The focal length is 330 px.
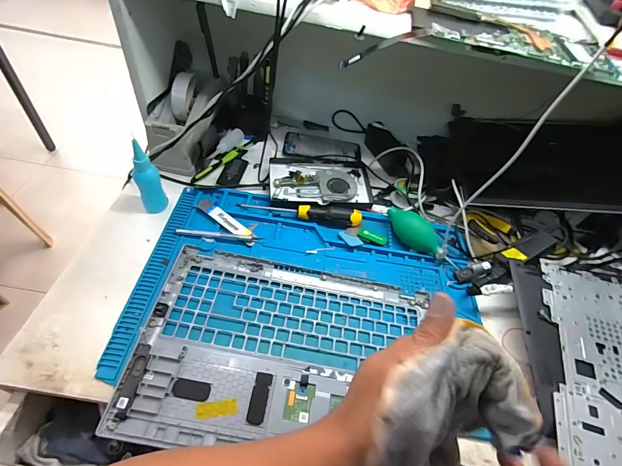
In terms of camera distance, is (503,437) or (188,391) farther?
(188,391)

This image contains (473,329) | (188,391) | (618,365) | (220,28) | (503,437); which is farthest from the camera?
(220,28)

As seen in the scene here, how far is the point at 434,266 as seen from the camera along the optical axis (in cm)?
52.3

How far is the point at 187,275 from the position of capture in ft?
1.472

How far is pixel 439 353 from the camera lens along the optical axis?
209 millimetres

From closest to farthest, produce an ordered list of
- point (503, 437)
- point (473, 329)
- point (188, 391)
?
point (503, 437), point (473, 329), point (188, 391)

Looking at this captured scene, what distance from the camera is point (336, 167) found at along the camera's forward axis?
0.602 meters

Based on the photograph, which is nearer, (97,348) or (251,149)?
(97,348)

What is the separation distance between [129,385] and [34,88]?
8.003 feet

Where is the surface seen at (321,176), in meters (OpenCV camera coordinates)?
(0.018, -0.101, 0.587)

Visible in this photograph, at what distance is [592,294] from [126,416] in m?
0.613

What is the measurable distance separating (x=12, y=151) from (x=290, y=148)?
5.147 ft

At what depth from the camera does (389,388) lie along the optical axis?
19.8 cm

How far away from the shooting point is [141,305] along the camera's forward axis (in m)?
0.421

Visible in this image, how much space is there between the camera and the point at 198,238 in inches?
19.38

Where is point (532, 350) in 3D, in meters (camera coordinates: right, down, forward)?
(0.285, 0.152, 0.422)

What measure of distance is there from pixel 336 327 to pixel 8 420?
0.379 m

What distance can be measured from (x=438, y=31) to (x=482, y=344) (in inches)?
13.76

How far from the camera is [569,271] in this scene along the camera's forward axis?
1.602 feet

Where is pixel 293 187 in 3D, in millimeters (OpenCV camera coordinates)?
(-30, -79, 571)

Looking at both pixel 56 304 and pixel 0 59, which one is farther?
pixel 0 59

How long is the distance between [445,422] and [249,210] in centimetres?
41.1

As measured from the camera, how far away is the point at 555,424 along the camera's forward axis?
0.366 metres
